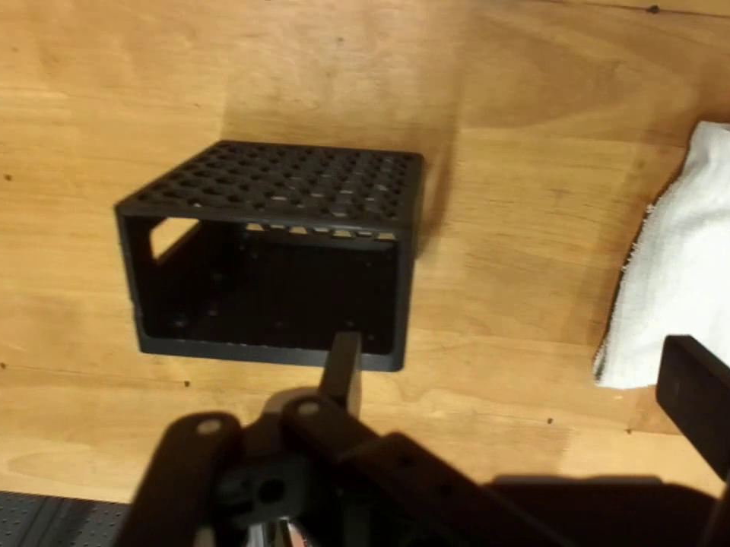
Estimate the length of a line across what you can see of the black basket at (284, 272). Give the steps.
Actual size ≈ 13.3 cm
Edge pixels: (121, 243), (413, 262)
Size in the image = √((413 - 121)² + (262 - 243)²) = 293 px
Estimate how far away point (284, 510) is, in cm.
11.5
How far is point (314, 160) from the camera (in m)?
0.329
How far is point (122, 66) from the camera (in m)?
0.349
